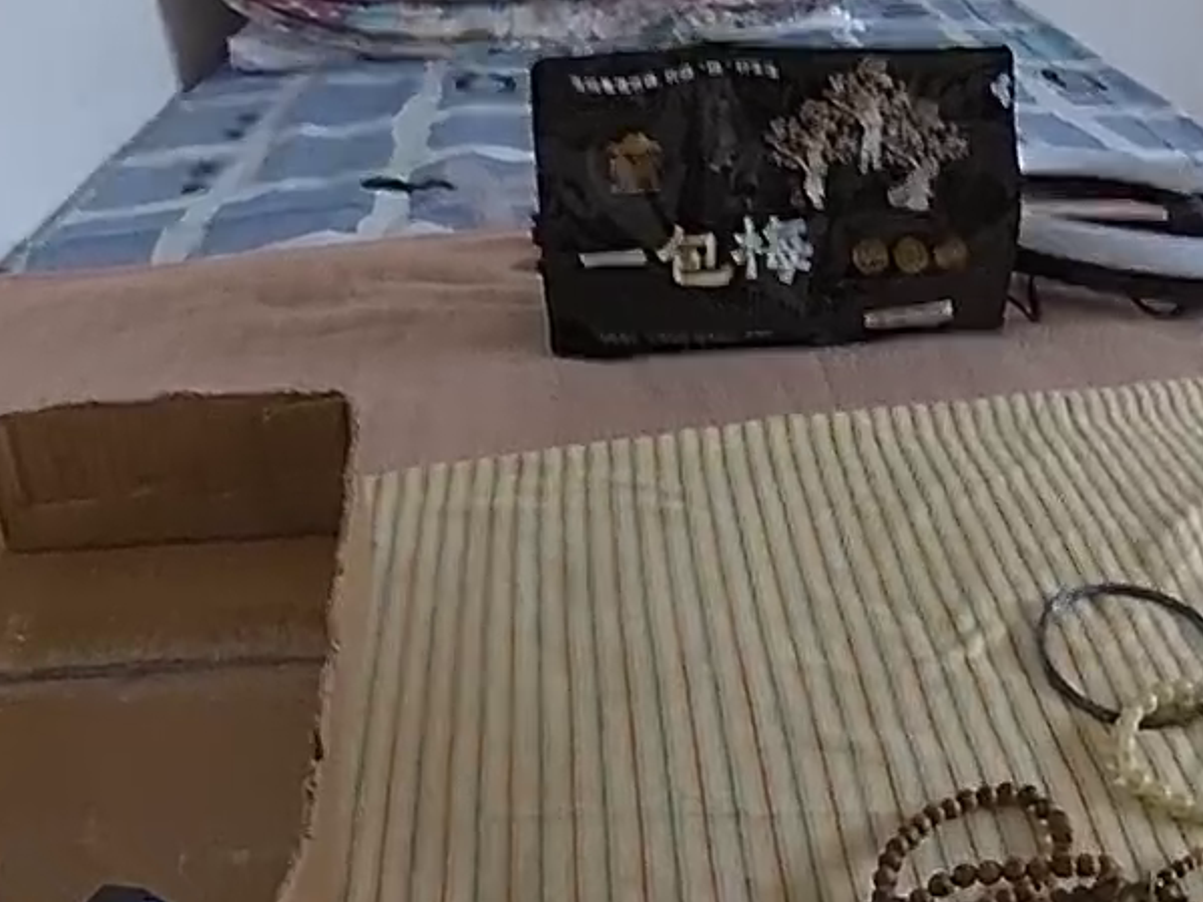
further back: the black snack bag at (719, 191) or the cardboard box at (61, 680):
The black snack bag
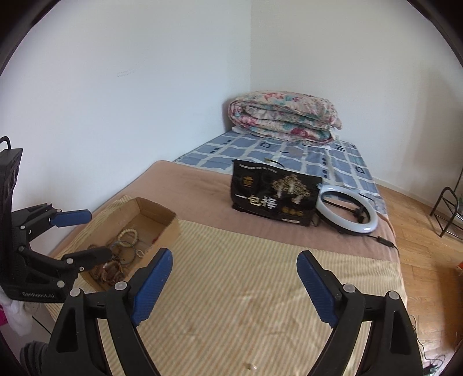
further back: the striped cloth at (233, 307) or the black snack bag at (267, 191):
The black snack bag
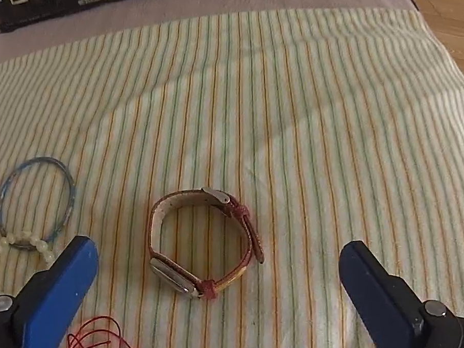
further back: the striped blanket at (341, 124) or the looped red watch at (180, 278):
The striped blanket
